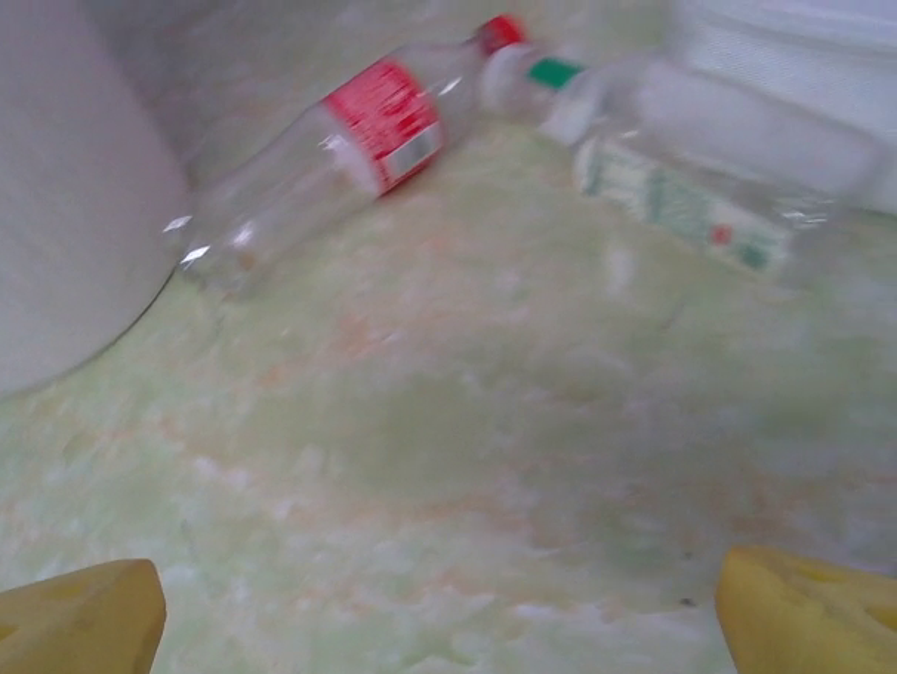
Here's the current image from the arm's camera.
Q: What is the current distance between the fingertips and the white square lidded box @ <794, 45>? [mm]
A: 272 mm.
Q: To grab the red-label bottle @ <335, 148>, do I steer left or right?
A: Left.
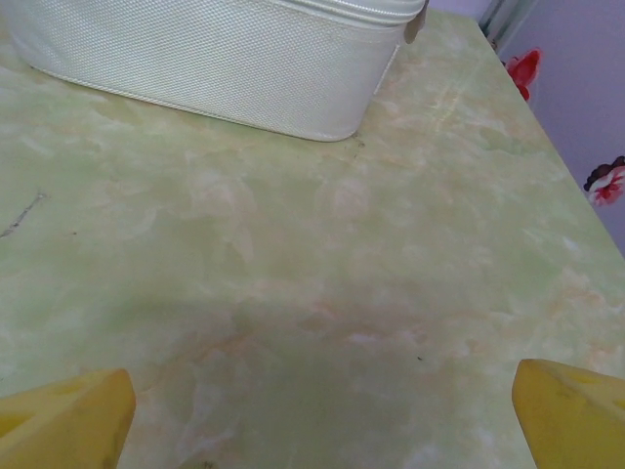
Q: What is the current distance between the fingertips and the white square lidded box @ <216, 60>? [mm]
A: 174 mm.
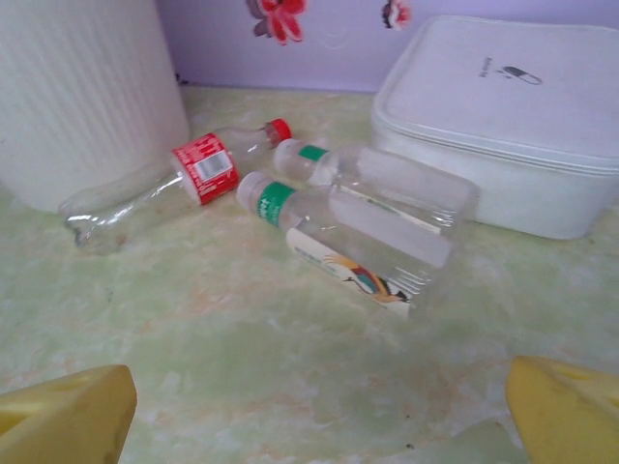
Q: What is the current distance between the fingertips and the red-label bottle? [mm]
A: 311 mm.
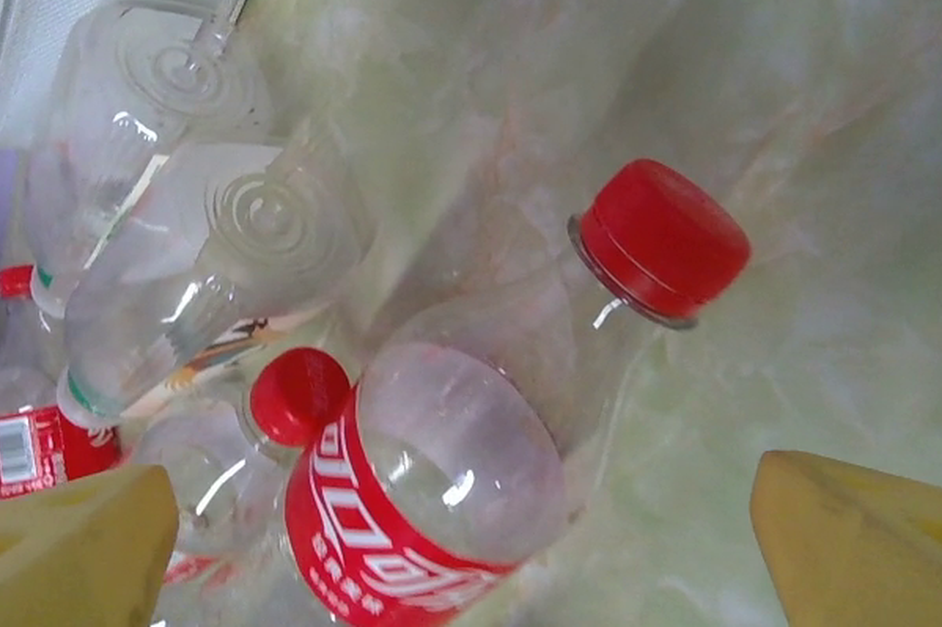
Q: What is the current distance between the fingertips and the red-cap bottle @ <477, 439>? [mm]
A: 49 mm.
